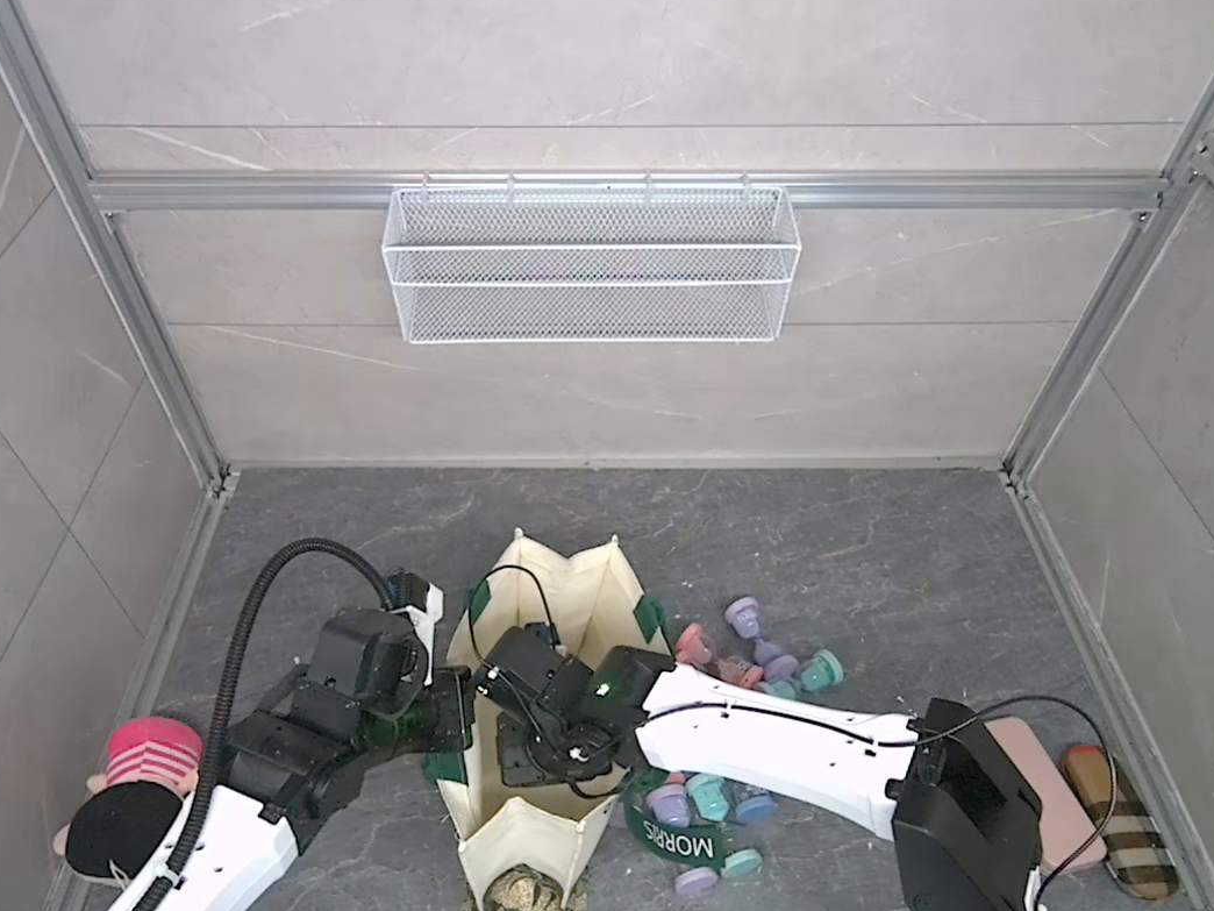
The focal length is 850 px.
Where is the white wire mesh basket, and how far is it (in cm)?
(732, 268), 91.1 cm
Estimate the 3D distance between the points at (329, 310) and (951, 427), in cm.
87.8
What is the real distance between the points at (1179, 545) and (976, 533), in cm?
23.7
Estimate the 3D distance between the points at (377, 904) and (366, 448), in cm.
65.0
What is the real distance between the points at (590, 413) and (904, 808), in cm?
81.1
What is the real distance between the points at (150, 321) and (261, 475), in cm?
25.9
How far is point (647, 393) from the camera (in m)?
1.177
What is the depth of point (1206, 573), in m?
0.928
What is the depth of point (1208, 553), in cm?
92.9
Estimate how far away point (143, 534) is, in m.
0.981
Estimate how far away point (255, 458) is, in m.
1.267
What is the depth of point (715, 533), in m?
1.161
